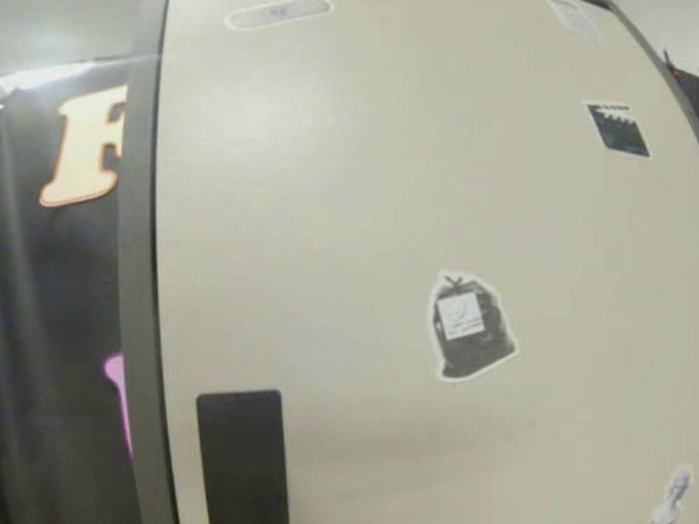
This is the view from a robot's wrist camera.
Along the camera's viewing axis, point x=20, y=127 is 32 inches out.
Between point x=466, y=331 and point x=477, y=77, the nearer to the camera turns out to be point x=466, y=331.
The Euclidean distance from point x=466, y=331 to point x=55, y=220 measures 33 inches.
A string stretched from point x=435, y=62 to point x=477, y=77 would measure 1 inch.
